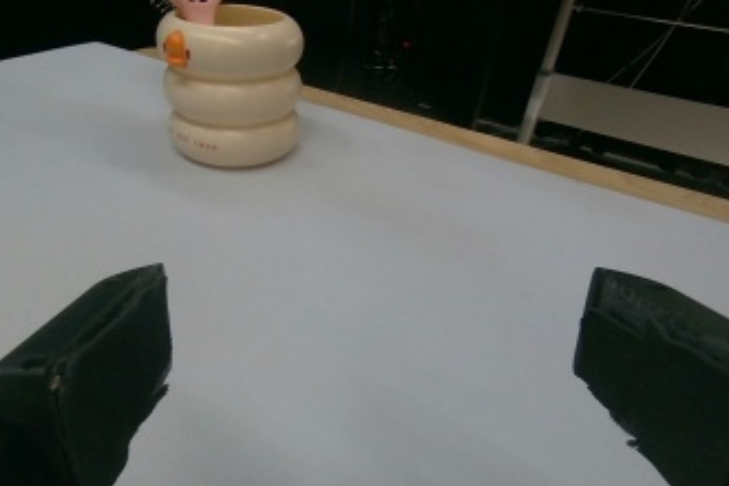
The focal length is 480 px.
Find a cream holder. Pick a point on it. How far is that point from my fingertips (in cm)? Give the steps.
Where the fingertips would meet: at (361, 292), depth ≈ 11.2 cm
Cream holder: at (233, 82), depth ≈ 32.3 cm
Ahead = object depth - fingertip depth = 32.3 - 11.2 = 21.1 cm
Right of the fingertips ≈ -7.0 cm
Down from the fingertips ≈ -12.9 cm
Total distance = sqrt(ahead^2 + right^2 + down^2) = sqrt(21.1^2 + (-7.0)^2 + (-12.9)^2) = 25.7 cm
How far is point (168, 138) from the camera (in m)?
0.401
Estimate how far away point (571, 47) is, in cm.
154.9
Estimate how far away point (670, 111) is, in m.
1.401
